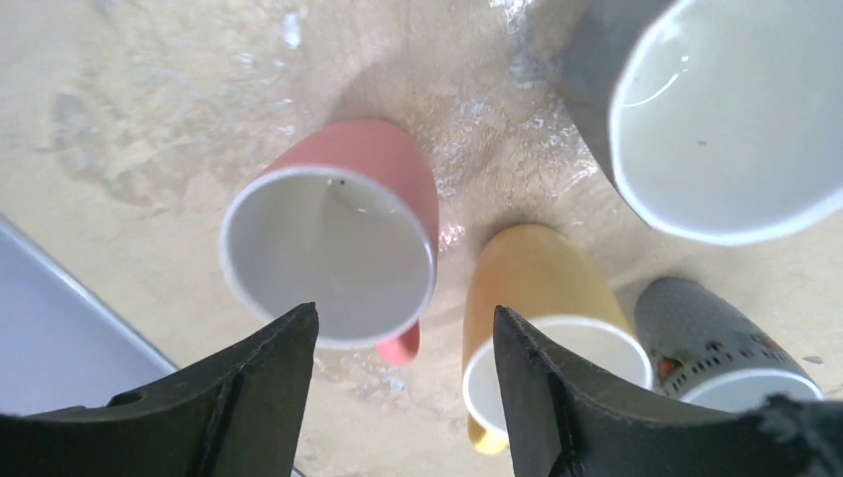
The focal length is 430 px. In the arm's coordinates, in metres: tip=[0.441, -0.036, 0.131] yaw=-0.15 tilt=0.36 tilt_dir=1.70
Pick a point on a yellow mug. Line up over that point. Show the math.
Yellow mug: at (549, 279)
Where the gripper would land: (414, 270)
Offset right in the image: about 0.058 m
Offset up in the image: about -0.014 m
Image right, in the arm's axes = (cos(yaw), sin(yaw)) = (cos(-0.15), sin(-0.15)) = (0.989, -0.149)
Image up, in the arm's axes = (-sin(yaw), cos(yaw)) = (0.149, 0.989)
Move = offset right * image right + offset up * image up = 0.058 * (0.989, -0.149) + (-0.014) * (0.149, 0.989) = (0.055, -0.022) m
New position = tip + move = (0.441, -0.036) + (0.055, -0.022) = (0.496, -0.058) m
Distance to move = sqrt(0.055^2 + (-0.022)^2) = 0.059 m
Lined up before the move (within 0.02 m)? 0.059 >= 0.02, so no
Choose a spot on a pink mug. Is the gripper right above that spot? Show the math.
Pink mug: at (328, 253)
Where the gripper would land: (414, 270)
Offset right in the image: about -0.046 m
Offset up in the image: about -0.012 m (measured in the arm's xy plane; from this camera angle, the point appears above the landing spot)
Image right, in the arm's axes = (cos(yaw), sin(yaw)) = (cos(-0.15), sin(-0.15)) = (0.989, -0.149)
Image up, in the arm's axes = (-sin(yaw), cos(yaw)) = (0.149, 0.989)
Move = offset right * image right + offset up * image up = -0.046 * (0.989, -0.149) + (-0.012) * (0.149, 0.989) = (-0.047, -0.005) m
New position = tip + move = (0.441, -0.036) + (-0.047, -0.005) = (0.394, -0.041) m
Distance to move = sqrt((-0.047)^2 + (-0.005)^2) = 0.047 m
Lined up (within 0.02 m)? 0.047 >= 0.02, so no
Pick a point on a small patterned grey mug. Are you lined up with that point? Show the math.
Small patterned grey mug: at (710, 343)
Where the gripper would land: (414, 270)
Offset right in the image: about 0.145 m
Offset up in the image: about -0.052 m
Image right, in the arm's axes = (cos(yaw), sin(yaw)) = (cos(-0.15), sin(-0.15)) = (0.989, -0.149)
Image up, in the arm's axes = (-sin(yaw), cos(yaw)) = (0.149, 0.989)
Move = offset right * image right + offset up * image up = 0.145 * (0.989, -0.149) + (-0.052) * (0.149, 0.989) = (0.136, -0.073) m
New position = tip + move = (0.441, -0.036) + (0.136, -0.073) = (0.577, -0.109) m
Distance to move = sqrt(0.136^2 + (-0.073)^2) = 0.154 m
Lined up (within 0.02 m)? 0.154 >= 0.02, so no
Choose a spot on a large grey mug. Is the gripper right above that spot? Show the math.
Large grey mug: at (726, 108)
Where the gripper would land: (414, 270)
Offset right in the image: about 0.123 m
Offset up in the image: about 0.059 m
Image right, in the arm's axes = (cos(yaw), sin(yaw)) = (cos(-0.15), sin(-0.15)) = (0.989, -0.149)
Image up, in the arm's axes = (-sin(yaw), cos(yaw)) = (0.149, 0.989)
Move = offset right * image right + offset up * image up = 0.123 * (0.989, -0.149) + 0.059 * (0.149, 0.989) = (0.130, 0.040) m
New position = tip + move = (0.441, -0.036) + (0.130, 0.040) = (0.571, 0.004) m
Distance to move = sqrt(0.130^2 + 0.040^2) = 0.136 m
Lined up (within 0.02 m)? 0.136 >= 0.02, so no
